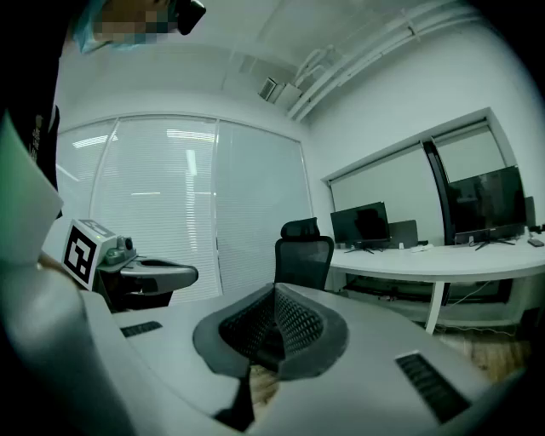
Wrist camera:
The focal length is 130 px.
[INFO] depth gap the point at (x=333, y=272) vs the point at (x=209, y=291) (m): 0.65
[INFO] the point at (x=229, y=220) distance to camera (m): 1.16
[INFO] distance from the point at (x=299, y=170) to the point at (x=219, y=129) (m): 1.15
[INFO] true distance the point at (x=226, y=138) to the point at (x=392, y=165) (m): 1.92
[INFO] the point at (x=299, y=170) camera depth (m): 1.73
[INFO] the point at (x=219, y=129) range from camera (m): 1.24
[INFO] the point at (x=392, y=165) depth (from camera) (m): 1.12
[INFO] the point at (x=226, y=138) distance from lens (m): 1.27
